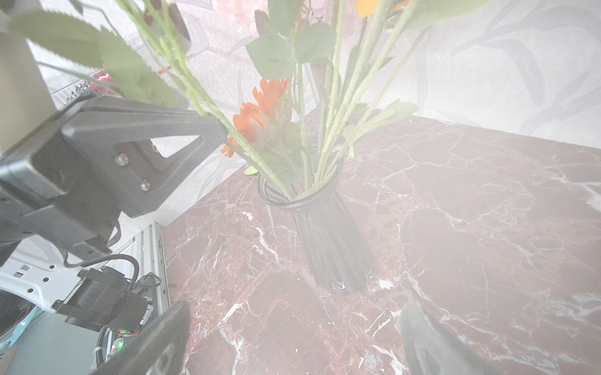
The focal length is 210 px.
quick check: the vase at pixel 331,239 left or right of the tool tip Right
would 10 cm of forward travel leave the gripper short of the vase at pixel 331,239 Yes
